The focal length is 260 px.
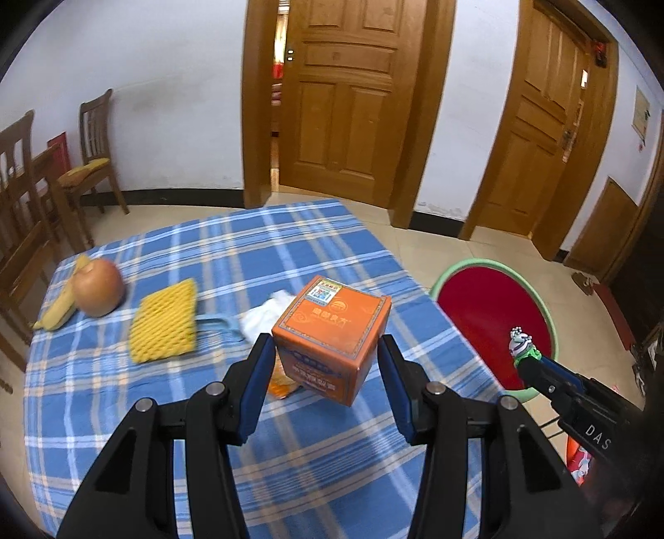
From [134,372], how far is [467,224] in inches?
64.66

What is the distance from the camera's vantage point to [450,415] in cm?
6.2

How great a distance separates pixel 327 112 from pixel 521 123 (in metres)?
1.27

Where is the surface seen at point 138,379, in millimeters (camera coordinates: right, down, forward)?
(-184, 102, 181)

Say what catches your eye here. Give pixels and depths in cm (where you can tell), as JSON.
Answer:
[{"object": "apple", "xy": [98, 286]}, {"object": "blue plaid table", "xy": [257, 249], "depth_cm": 34.0}, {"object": "banana", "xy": [62, 307]}, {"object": "yellow foam net", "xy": [165, 328]}, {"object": "orange box", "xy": [332, 332], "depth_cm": 11.2}, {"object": "toy", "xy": [522, 343], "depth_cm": 15.2}]

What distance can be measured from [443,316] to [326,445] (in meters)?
0.20

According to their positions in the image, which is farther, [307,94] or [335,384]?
[307,94]

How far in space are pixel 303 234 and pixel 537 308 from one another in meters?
0.42

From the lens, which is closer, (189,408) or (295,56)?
(189,408)

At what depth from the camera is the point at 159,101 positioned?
0.97 meters

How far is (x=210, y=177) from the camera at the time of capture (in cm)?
133.3

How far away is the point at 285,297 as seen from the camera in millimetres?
227

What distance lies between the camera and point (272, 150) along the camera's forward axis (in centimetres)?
165.5

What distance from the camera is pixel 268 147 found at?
136.1 centimetres

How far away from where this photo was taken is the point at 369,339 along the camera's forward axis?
0.11 m

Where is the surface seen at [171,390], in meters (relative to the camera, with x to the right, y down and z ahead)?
(-0.144, 0.106, 0.182)

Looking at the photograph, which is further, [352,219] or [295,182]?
[295,182]

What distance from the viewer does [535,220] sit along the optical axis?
154.7cm
